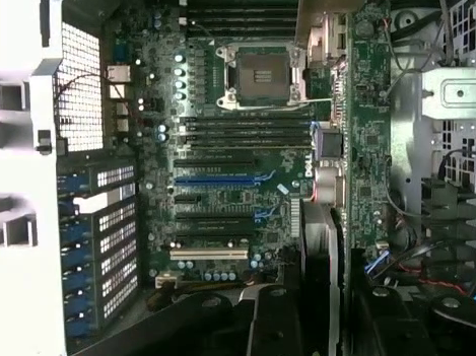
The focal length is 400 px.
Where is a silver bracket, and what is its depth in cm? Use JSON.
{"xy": [458, 92], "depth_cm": 37.2}
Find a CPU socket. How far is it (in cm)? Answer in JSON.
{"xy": [264, 79], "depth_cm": 44.4}
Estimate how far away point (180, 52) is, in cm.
44.2
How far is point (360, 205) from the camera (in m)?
0.456
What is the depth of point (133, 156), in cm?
44.3
